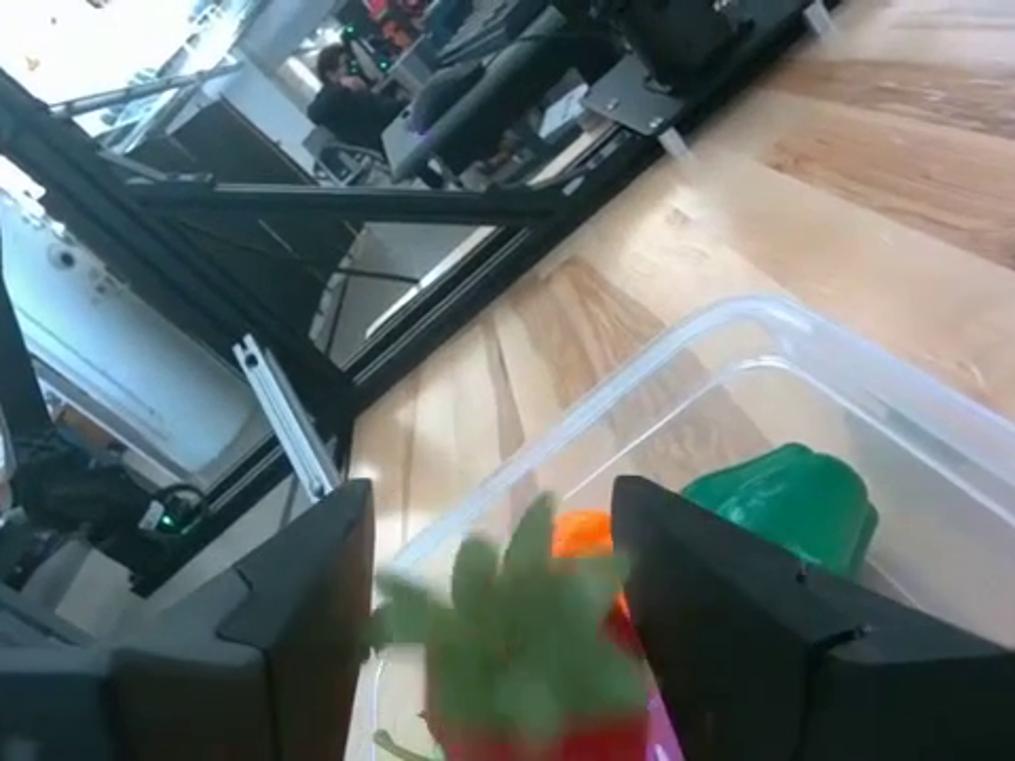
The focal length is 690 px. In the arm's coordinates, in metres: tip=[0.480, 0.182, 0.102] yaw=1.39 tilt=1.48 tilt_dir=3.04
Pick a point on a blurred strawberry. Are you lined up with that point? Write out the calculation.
Blurred strawberry: at (502, 633)
Spot straight below the gripper: below the picture
Gap right in the picture ~ -0.007 m
Gap up in the picture ~ -0.017 m (measured in the arm's xy plane; from this camera angle, the point appears above the landing spot)
Picture right, in the arm's axes = (cos(yaw), sin(yaw)) = (cos(1.39), sin(1.39)) = (0.180, 0.984)
Picture up, in the arm's axes = (-sin(yaw), cos(yaw)) = (-0.984, 0.180)
Move = gap right * picture right + gap up * picture up = -0.007 * (0.180, 0.984) + (-0.017) * (-0.984, 0.180) = (0.015, -0.010) m
Goal = tip + move = (0.480, 0.182) + (0.015, -0.010) = (0.495, 0.172) m
Distance to move = sqrt(0.015**2 + (-0.010)**2) = 0.018 m
Lined up (within 0.02 m)? 0.018 < 0.02, so yes
